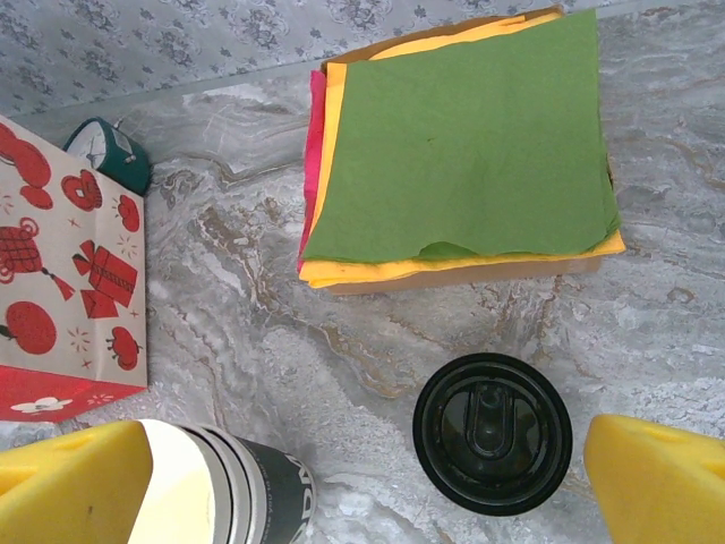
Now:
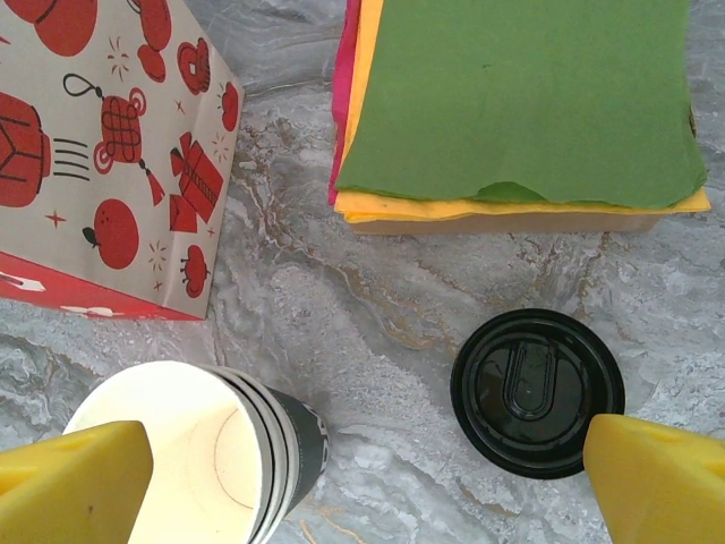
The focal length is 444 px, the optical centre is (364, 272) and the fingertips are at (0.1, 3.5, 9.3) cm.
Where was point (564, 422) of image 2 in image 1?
[526, 458]
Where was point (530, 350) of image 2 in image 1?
[486, 392]
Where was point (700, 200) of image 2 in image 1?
[616, 242]
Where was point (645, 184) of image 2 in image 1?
[564, 232]
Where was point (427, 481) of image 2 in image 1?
[406, 525]
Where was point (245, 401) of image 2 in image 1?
[208, 450]
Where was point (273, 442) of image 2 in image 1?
[233, 486]
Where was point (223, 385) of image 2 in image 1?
[185, 436]
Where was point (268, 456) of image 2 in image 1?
[226, 497]
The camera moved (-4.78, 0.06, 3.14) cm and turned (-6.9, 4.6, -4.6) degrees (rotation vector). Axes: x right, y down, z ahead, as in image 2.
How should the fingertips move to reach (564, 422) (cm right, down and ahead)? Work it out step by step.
In image 1: (526, 458)
Lens distortion: small
With the camera's turn undone = (526, 458) rotated by (6.9, -4.6, 4.6) degrees = (469, 404)
Shift in x = 469 - 564 = -95 px
Pixels from centre = 469 - 364 = 105 px
Depth = (focal length · move right - pixels from centre · move ahead) / shift = (444 · (-4.78) - 105 · 3.14) / (-95) = (-2122.32 - 329.7) / (-95) = -2452.02 / (-95) = 25.8 cm
Right of the camera ≈ 11.8 cm
Down from the camera ≈ 8.8 cm
Offset = (right, down, depth) - fingertips = (11.8, 8.8, 25.8) - (0.1, 3.5, 9.3) = (11.7, 5.3, 16.5) cm
Between the fingers? no
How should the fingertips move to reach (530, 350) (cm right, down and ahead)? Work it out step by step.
In image 1: (486, 392)
Lens distortion: small
With the camera's turn undone = (486, 392) rotated by (6.9, -4.6, 4.6) degrees = (438, 342)
Shift in x = 438 - 530 = -92 px
Pixels from centre = 438 - 364 = 74 px
Depth = (focal length · move right - pixels from centre · move ahead) / shift = (444 · (-4.78) - 74 · 3.14) / (-92) = (-2122.32 - 232.36) / (-92) = -2354.68 / (-92) = 25.6 cm
Right of the camera = (x - centre x) · depth / focal length = (530 - 364) · 25.6 / 444 = 9.6 cm
Down from the camera = (y - centre y) · depth / focal length = (350 - 272) · 25.6 / 444 = 4.5 cm
Offset = (right, down, depth) - fingertips = (9.6, 4.5, 25.6) - (0.1, 3.5, 9.3) = (9.5, 1.0, 16.3) cm
Between the fingers? no
